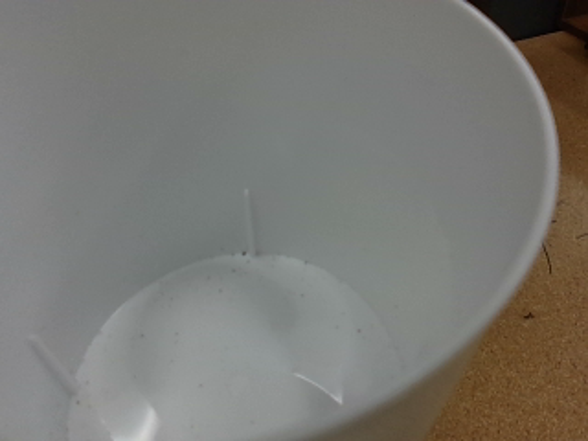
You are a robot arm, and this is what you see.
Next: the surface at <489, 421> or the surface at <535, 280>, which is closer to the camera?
the surface at <489, 421>
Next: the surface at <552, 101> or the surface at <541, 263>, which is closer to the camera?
the surface at <541, 263>
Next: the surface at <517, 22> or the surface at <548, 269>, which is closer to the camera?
the surface at <548, 269>
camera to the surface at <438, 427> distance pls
roughly 0.356 m
